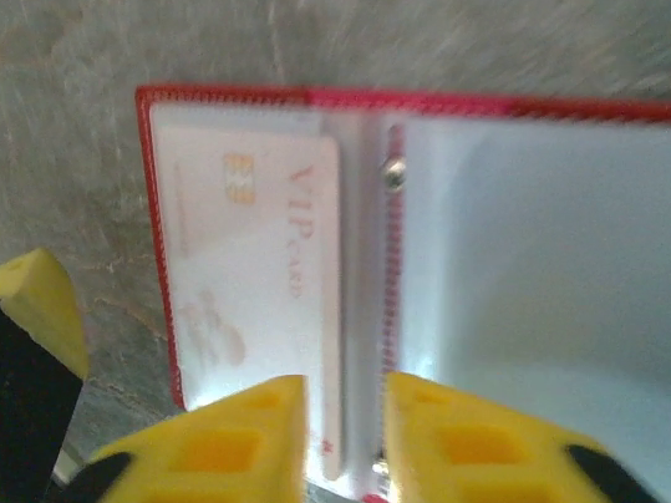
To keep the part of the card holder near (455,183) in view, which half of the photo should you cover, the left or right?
left
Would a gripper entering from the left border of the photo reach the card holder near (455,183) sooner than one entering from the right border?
no
